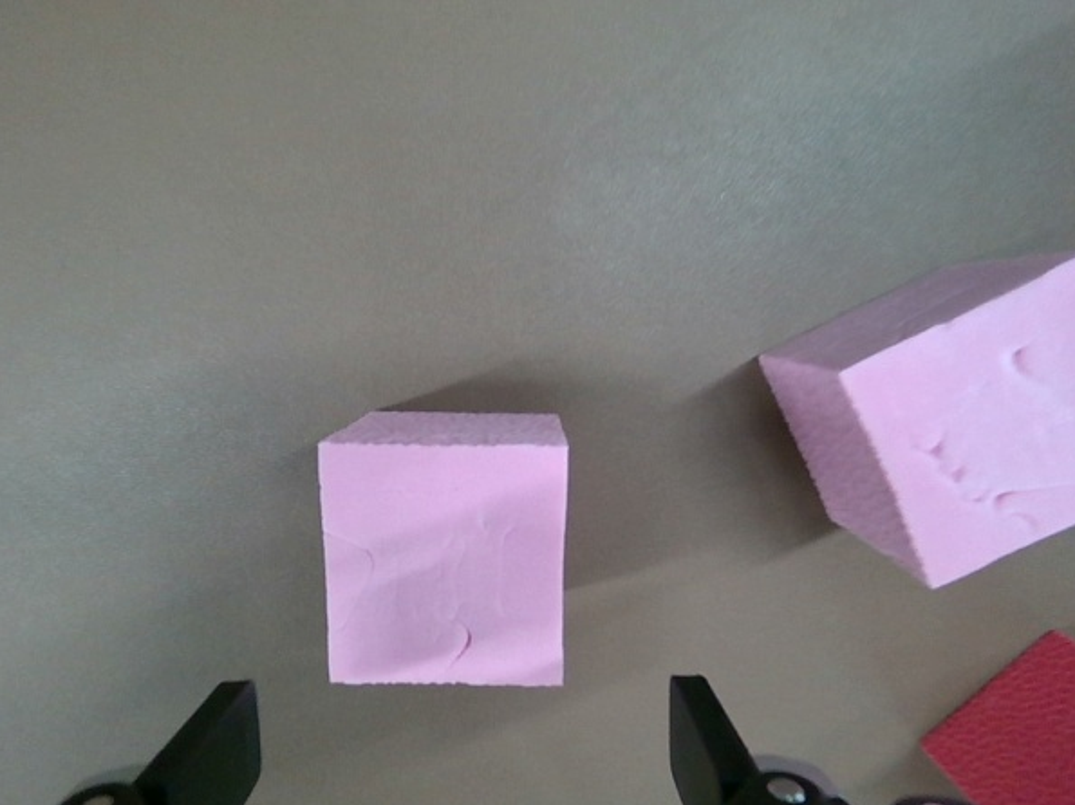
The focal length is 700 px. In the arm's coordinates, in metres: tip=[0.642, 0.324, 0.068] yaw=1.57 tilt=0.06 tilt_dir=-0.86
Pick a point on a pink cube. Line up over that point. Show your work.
Pink cube: at (447, 571)
Going straight down, the gripper lands at: (469, 666)
Error right in the image: about -0.005 m
Error up in the image: about 0.025 m
Image right, in the arm's axes = (cos(yaw), sin(yaw)) = (cos(1.57), sin(1.57)) = (0.001, 1.000)
Image up, in the arm's axes = (-sin(yaw), cos(yaw)) = (-1.000, 0.001)
Move = error right * image right + error up * image up = -0.005 * (0.001, 1.000) + 0.025 * (-1.000, 0.001) = (-0.025, -0.005) m
Target = tip + move = (0.642, 0.324) + (-0.025, -0.005) = (0.617, 0.319) m
Distance to move = sqrt((-0.025)^2 + (-0.005)^2) = 0.025 m
Lined up to begin with (within 0.02 m)? 0.025 >= 0.02, so no
